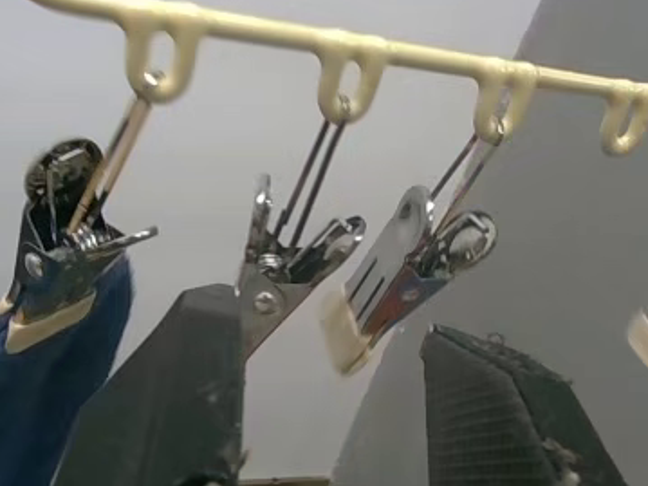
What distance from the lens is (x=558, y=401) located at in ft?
0.259

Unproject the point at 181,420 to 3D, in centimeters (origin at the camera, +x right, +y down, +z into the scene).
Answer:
(-1.4, 1.7, 6.8)

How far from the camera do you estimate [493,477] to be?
0.252ft

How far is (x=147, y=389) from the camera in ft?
0.233

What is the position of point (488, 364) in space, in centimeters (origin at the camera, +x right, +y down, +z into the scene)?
(2.0, 1.5, 8.6)

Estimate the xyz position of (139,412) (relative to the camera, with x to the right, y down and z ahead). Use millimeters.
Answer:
(-18, 17, 68)

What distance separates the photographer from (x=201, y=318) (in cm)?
8.4

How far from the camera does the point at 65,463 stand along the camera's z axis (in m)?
0.062

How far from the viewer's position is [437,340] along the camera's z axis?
101 millimetres

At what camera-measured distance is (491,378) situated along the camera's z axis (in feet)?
0.275

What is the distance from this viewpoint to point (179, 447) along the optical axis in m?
0.064

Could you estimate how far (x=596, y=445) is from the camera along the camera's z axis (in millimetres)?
74
